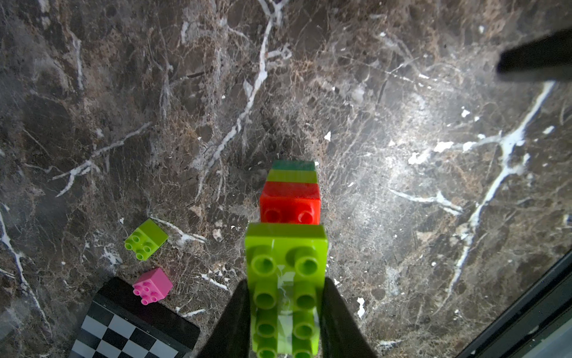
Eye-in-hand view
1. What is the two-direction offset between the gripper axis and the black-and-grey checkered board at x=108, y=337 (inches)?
9.5in to the left and 9.0in down in the gripper frame.
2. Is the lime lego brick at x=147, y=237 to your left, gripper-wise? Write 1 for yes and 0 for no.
1
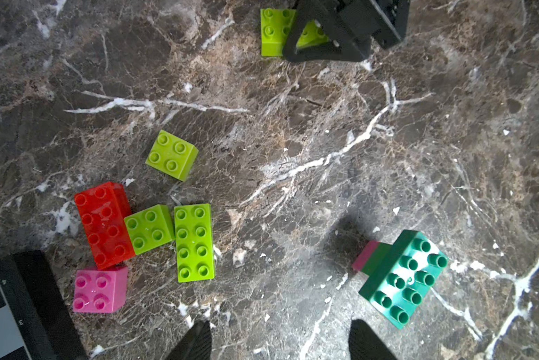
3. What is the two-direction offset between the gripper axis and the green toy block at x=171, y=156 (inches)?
3.6in to the left and 1.0in up in the gripper frame.
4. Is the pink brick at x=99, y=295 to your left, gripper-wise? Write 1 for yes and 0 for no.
1
